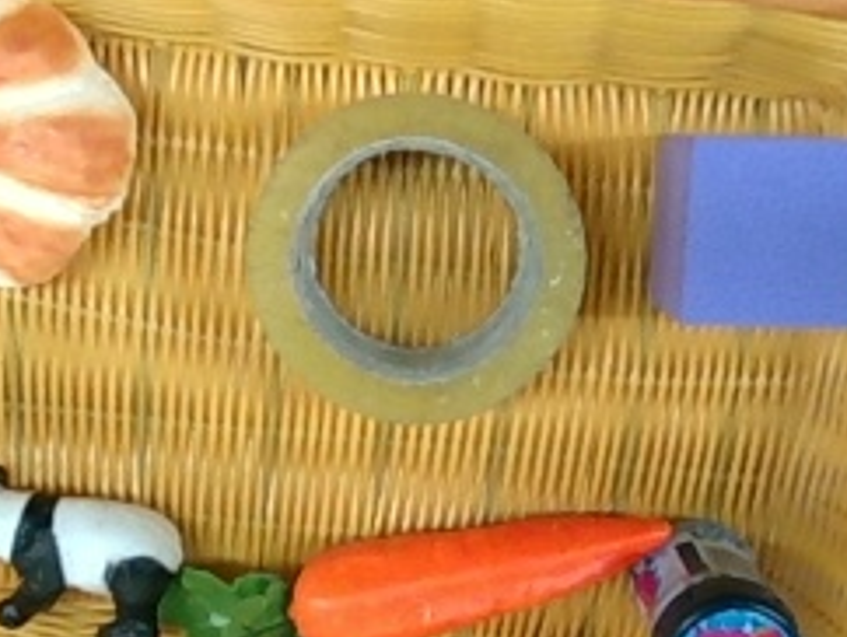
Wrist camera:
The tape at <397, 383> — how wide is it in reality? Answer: around 11.3cm
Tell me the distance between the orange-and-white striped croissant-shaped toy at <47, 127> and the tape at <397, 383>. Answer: around 14.1cm
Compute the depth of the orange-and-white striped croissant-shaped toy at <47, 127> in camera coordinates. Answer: around 43.9cm
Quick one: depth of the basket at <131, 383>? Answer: around 50.9cm
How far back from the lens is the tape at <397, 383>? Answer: around 46.2cm
